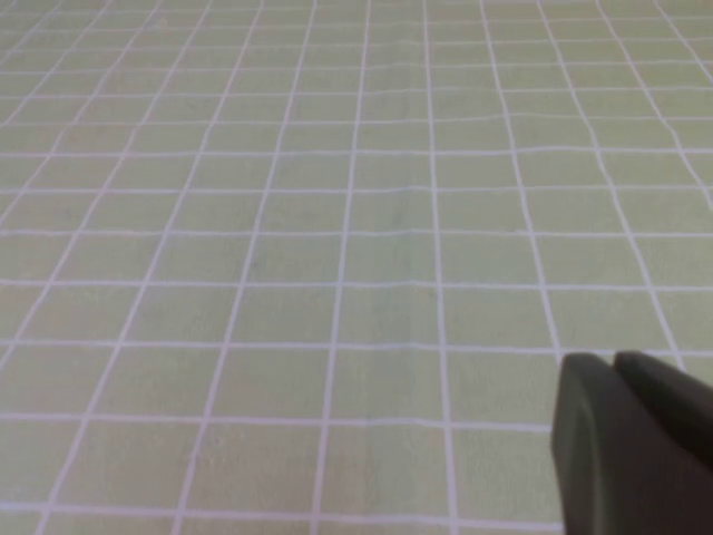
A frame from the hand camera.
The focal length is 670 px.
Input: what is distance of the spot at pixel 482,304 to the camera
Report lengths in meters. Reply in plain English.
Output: Measured from the camera, the spot at pixel 482,304 is 0.320 m away.
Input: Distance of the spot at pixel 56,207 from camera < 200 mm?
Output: Nope
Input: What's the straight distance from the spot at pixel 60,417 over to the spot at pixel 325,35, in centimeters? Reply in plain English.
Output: Between the spot at pixel 60,417 and the spot at pixel 325,35, the distance is 43.2 cm.
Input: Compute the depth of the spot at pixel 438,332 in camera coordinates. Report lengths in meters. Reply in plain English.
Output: Along the camera's viewing axis, the spot at pixel 438,332 is 0.307 m out.
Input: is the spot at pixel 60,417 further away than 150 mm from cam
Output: Yep
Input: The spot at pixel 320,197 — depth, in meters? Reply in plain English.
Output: The range from the camera to the spot at pixel 320,197 is 0.401 m.
